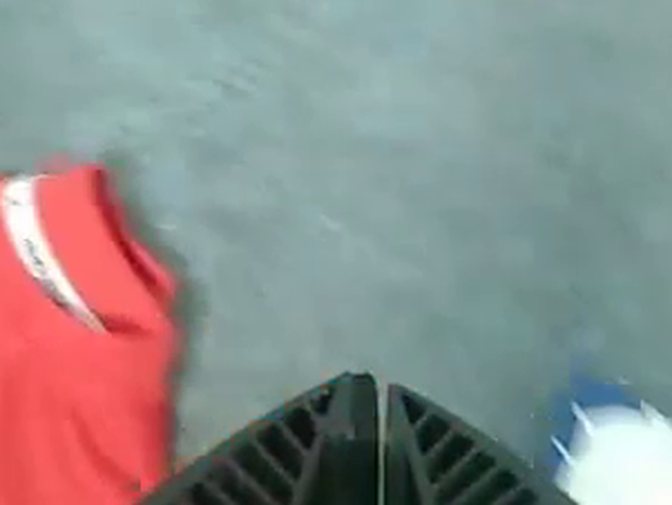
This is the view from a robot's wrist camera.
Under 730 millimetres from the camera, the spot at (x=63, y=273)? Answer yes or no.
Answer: yes
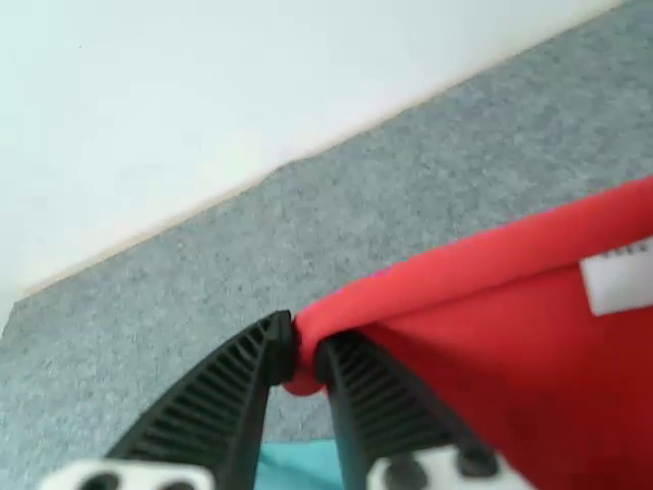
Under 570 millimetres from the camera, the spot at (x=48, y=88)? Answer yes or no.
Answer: yes
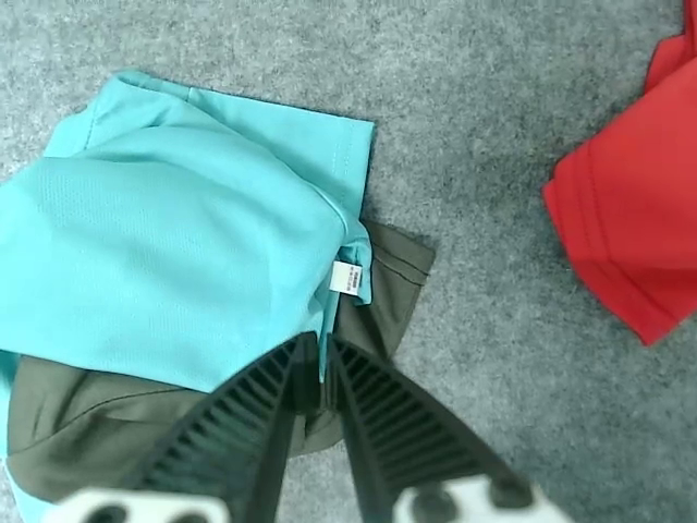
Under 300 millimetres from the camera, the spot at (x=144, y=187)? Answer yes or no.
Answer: yes
